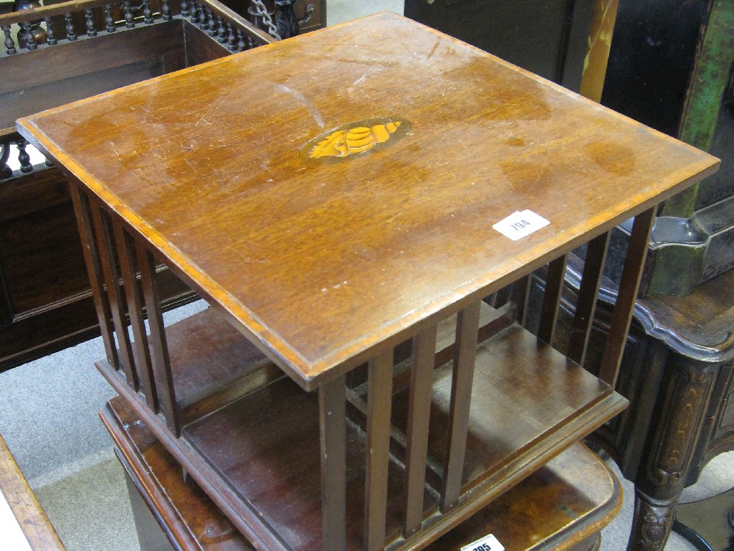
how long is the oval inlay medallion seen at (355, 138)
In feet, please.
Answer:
around 0.4 ft
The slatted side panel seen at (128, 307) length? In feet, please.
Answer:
around 0.9 ft
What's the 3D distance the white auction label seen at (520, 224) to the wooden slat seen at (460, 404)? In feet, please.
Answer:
around 0.6 ft
